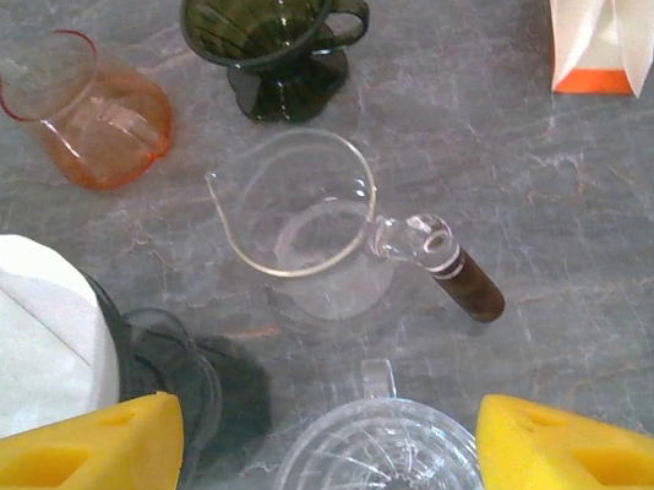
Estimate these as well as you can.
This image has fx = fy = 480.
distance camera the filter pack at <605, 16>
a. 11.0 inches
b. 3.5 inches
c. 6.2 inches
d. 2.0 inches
a. 11.0 inches
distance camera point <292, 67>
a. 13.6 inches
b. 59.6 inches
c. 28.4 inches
a. 13.6 inches
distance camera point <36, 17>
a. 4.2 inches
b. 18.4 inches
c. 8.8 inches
b. 18.4 inches
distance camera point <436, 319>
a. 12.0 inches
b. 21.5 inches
a. 12.0 inches
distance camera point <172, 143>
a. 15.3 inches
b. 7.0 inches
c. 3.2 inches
a. 15.3 inches
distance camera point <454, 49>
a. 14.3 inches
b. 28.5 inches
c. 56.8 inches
a. 14.3 inches
